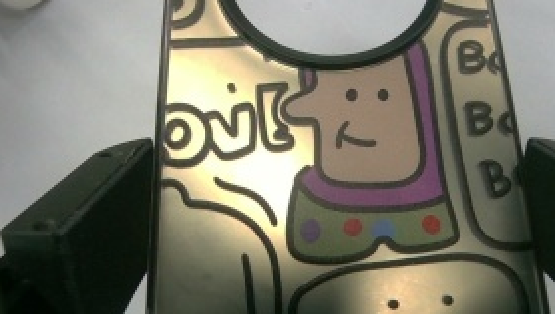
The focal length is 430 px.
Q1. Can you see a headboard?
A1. no

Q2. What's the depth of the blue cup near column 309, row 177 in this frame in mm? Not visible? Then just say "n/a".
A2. n/a

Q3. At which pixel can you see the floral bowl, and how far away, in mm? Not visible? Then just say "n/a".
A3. n/a

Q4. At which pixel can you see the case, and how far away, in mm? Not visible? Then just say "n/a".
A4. column 345, row 231, 78mm

